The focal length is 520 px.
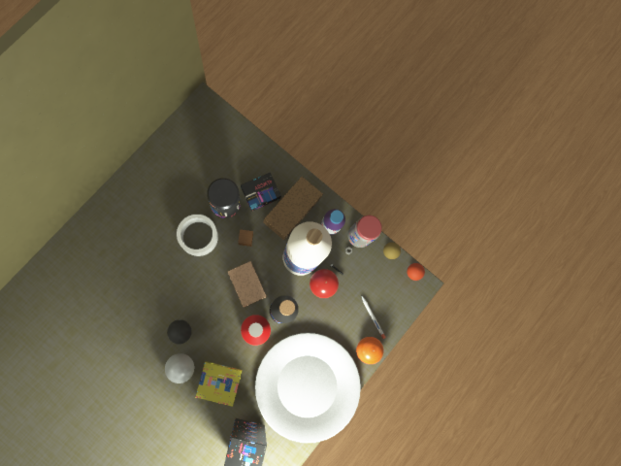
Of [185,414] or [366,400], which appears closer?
[185,414]

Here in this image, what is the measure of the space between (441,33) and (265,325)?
66.59 inches

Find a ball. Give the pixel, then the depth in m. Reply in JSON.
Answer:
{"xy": [179, 368], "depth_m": 1.153}

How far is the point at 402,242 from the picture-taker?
2.093m

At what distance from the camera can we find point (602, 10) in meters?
2.379

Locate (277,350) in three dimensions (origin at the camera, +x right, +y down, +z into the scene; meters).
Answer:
(-0.077, 0.279, 1.231)

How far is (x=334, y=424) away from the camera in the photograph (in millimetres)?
1216

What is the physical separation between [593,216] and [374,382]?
1139 millimetres

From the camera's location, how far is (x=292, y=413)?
1.222m

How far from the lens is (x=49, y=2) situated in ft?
2.392

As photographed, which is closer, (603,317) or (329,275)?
(329,275)

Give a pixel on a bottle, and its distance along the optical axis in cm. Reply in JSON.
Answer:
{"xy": [333, 220], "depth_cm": 121.2}

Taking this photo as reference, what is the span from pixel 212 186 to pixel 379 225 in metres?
0.394

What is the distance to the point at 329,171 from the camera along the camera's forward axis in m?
2.114

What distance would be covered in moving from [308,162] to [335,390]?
1.094 meters

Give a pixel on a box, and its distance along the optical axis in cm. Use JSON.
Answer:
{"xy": [246, 444], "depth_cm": 100.1}

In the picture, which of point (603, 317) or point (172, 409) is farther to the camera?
point (603, 317)

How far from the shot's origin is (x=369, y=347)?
3.987ft

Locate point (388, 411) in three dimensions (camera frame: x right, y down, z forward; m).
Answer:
(0.293, 0.669, 1.972)

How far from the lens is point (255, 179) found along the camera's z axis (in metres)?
1.287
